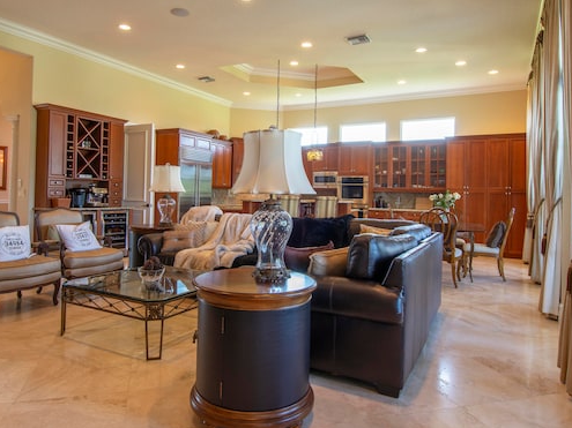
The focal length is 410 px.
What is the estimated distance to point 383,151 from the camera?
8.68 m

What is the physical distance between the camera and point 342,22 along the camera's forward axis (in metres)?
5.13

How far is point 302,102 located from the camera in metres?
9.63

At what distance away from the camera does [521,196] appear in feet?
24.3

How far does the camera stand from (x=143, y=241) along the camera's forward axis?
4525mm

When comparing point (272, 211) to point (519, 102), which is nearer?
point (272, 211)

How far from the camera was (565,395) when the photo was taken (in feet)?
7.69

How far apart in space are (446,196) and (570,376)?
437 cm

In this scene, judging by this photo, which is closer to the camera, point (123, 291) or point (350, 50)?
point (123, 291)

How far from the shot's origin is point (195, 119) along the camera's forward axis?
8.91 metres

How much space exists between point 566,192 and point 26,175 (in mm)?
6652

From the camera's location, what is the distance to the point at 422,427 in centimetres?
201

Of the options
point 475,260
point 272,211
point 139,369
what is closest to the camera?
point 272,211

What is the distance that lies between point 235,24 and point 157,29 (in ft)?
3.58

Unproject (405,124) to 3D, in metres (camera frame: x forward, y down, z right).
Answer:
(8.85, -1.95, 2.57)

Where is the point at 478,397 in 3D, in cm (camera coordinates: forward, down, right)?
(231, 103, 108)

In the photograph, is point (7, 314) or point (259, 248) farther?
point (7, 314)

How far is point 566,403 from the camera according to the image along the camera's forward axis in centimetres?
226

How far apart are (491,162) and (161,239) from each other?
6.13 metres

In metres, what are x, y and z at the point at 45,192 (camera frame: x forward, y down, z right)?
(5.92, -0.32, -3.44)

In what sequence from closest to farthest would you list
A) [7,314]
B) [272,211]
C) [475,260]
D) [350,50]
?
[272,211] < [7,314] < [350,50] < [475,260]

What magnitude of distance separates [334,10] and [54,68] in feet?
13.9

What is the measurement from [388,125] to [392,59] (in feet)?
8.69
